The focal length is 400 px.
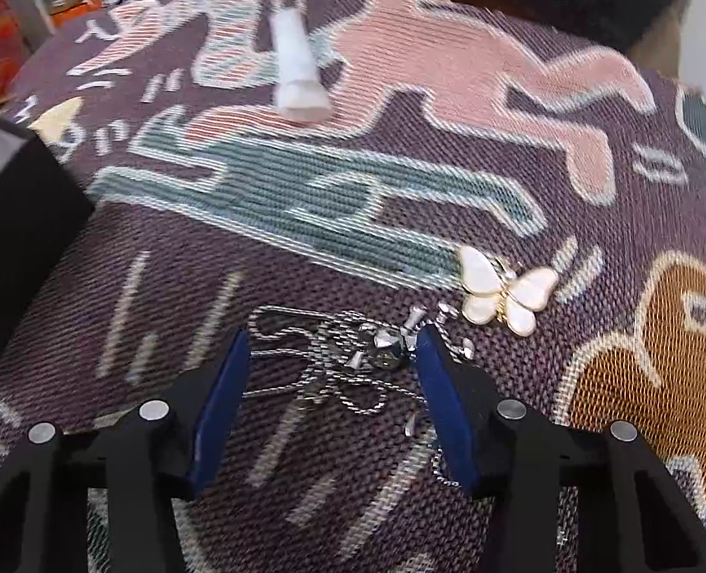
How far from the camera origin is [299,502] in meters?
0.119

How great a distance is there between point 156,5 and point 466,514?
417 millimetres

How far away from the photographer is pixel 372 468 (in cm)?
12.3

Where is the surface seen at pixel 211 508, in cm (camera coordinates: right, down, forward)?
(-4.7, 7.9, 11.7)

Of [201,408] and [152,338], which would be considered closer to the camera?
[201,408]

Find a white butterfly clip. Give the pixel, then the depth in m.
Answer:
[508,292], 0.141 m

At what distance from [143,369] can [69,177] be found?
0.102 m

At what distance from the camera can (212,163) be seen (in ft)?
0.610

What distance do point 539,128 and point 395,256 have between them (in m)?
0.115

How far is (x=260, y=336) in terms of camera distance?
0.144 m

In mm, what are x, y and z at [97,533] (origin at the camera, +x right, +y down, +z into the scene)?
(-95, 101, 108)

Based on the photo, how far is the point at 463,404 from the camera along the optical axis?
82mm

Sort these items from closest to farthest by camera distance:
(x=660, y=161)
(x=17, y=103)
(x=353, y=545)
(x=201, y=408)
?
(x=201, y=408) → (x=353, y=545) → (x=660, y=161) → (x=17, y=103)

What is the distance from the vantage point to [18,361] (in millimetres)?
140

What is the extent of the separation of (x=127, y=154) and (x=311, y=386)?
0.171 metres

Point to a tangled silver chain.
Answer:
(330, 356)

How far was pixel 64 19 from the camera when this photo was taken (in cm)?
151.5

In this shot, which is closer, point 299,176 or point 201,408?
point 201,408

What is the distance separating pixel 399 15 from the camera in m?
0.214
